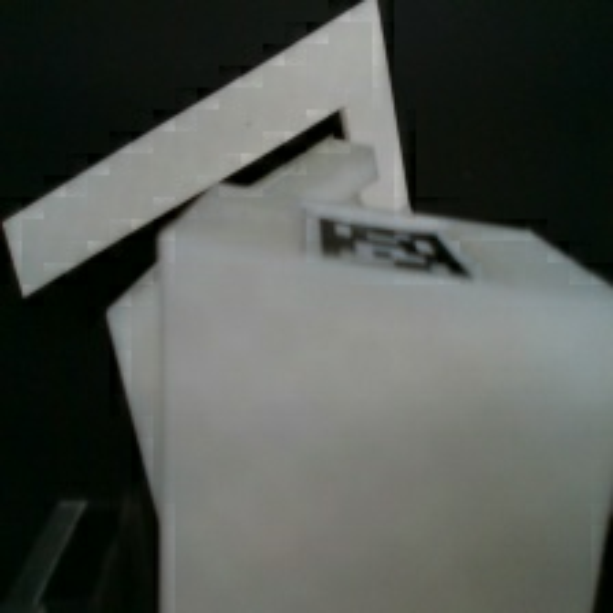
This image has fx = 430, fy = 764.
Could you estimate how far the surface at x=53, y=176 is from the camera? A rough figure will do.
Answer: It's about 21 centimeters away.
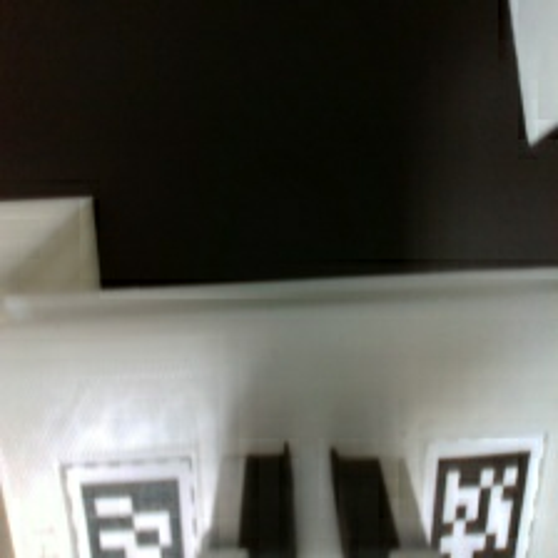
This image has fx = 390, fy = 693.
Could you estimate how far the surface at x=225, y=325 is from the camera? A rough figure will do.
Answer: It's about 8 centimeters away.
